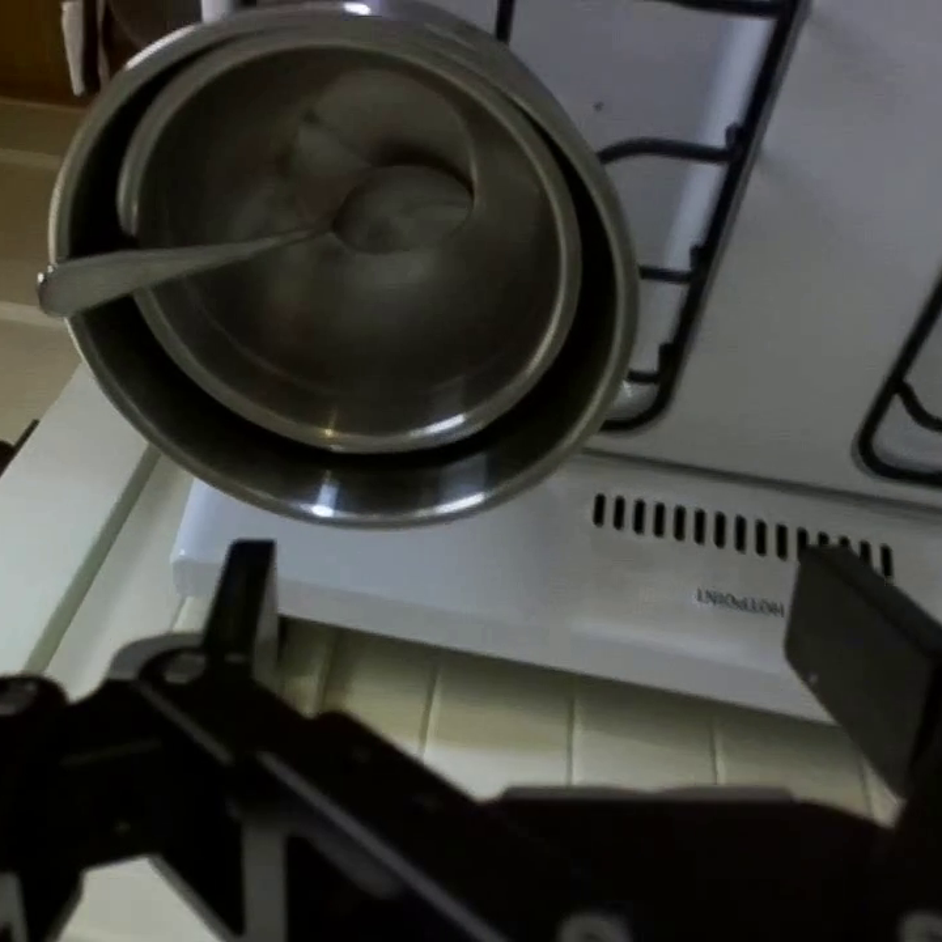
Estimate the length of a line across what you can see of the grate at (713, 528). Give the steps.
Actual span ≈ 15.8 cm
Opposite edges: (593, 508), (893, 560)
Apparent span = sqrt((893 - 593)^2 + (560 - 508)^2) = 304 px
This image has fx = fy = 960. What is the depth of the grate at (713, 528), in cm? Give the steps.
Distance from the camera = focal length * actual span / apparent span = 960 * 15.8 / 304 = 49.9 cm
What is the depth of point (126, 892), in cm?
45.6
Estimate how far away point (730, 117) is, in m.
0.415
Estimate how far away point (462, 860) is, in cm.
7.7
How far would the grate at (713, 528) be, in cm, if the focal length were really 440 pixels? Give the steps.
Distance from the camera = focal length * actual span / apparent span = 440 * 15.8 / 304 = 22.9 cm
